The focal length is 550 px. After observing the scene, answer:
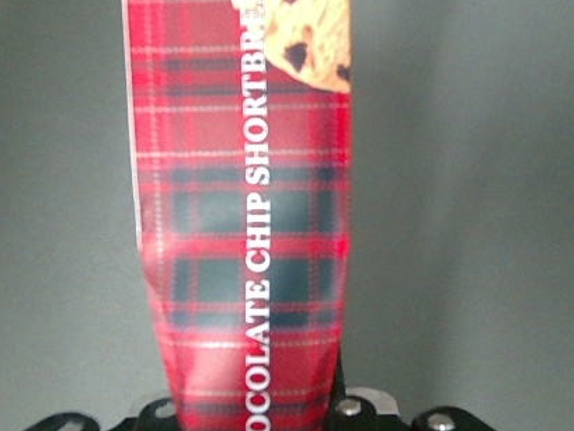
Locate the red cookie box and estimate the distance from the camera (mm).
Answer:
[247, 218], 104 mm

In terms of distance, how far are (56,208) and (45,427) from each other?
210mm

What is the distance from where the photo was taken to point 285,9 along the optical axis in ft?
0.319

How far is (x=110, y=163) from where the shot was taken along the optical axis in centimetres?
29.5

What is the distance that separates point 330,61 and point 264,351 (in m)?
0.057

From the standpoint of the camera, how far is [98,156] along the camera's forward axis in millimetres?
296

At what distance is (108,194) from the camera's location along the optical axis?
298 mm

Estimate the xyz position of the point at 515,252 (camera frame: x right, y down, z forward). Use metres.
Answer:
(0.116, 0.018, 0.273)

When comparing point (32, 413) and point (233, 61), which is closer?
point (233, 61)

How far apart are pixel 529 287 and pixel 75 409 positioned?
9.95 inches

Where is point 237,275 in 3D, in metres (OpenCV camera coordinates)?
(-0.009, 0.012, 0.106)

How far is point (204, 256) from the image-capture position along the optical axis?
10.6 centimetres

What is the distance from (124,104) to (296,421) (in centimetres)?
22.4

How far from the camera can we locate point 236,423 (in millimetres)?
110

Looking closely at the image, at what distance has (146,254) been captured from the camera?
0.353ft

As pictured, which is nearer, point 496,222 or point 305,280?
point 305,280

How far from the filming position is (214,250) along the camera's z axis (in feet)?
0.348
